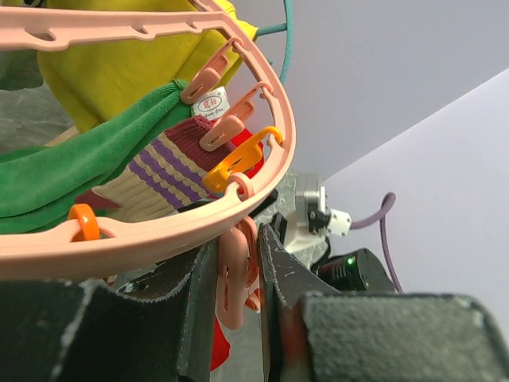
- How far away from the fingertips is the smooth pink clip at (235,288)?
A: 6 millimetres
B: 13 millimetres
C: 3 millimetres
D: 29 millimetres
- D: 29 millimetres
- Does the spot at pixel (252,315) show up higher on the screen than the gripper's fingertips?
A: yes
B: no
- B: no
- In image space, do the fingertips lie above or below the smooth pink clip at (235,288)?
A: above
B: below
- A: above
